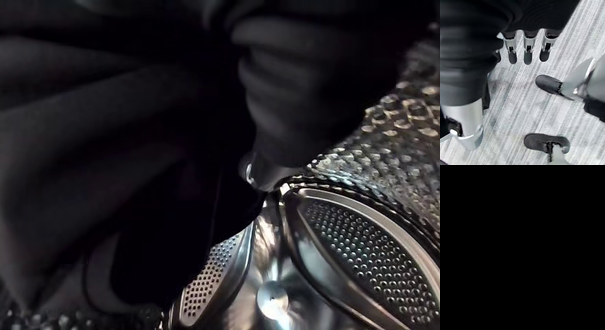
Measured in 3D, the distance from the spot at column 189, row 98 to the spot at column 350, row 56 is 5.3 centimetres.
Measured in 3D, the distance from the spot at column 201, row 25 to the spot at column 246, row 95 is 2.6 centimetres.
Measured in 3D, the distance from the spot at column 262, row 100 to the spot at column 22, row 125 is 7.3 centimetres.
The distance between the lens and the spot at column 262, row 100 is 7.0 centimetres.
